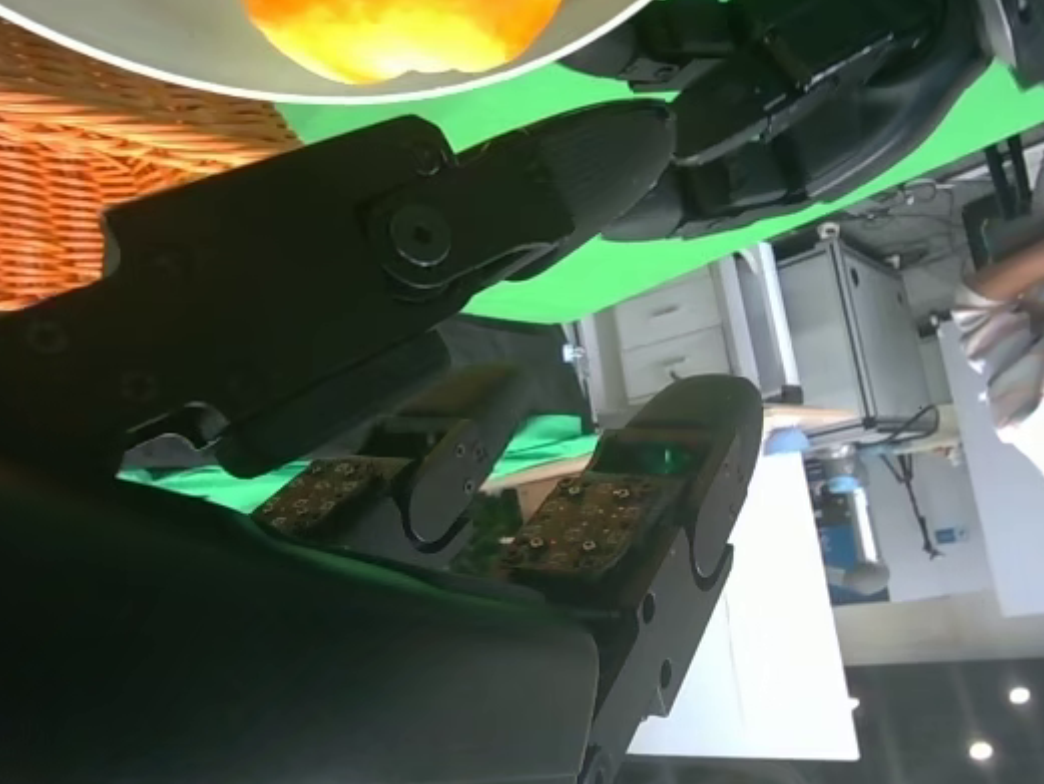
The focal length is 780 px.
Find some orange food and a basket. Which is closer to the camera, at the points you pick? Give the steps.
Orange food: at (363, 21), depth ≈ 19.1 cm
Basket: at (29, 239), depth ≈ 36.8 cm
Depths: 19.1 < 36.8
Closer to the camera: orange food
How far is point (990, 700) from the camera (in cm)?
481.8
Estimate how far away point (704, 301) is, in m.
2.203
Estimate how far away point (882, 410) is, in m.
2.397
